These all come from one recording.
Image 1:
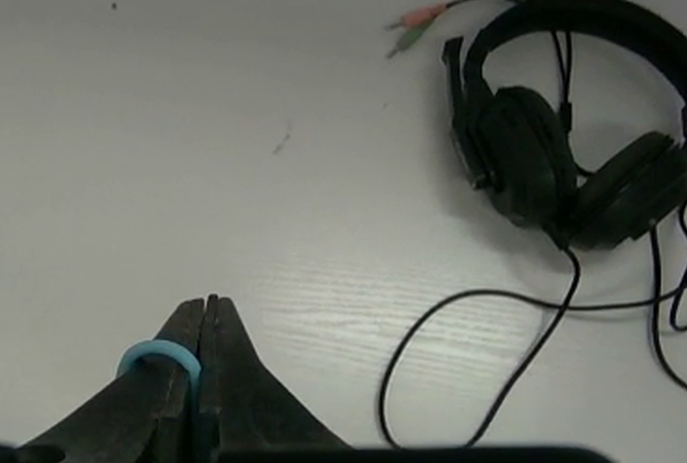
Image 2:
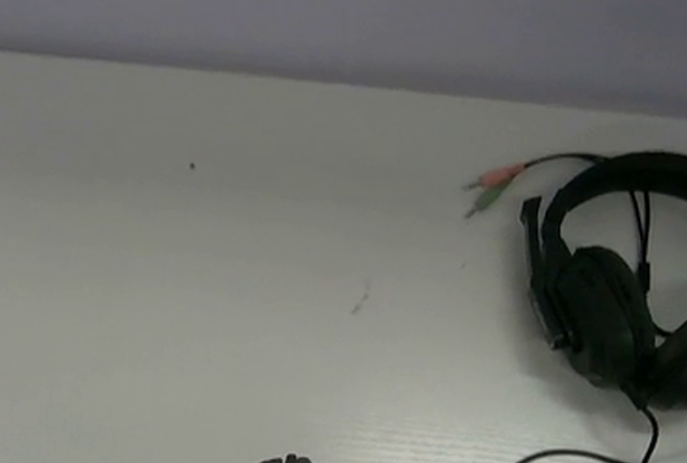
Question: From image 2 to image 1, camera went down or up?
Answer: down

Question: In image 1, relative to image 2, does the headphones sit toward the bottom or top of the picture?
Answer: top

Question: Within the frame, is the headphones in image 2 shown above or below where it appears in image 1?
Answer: below

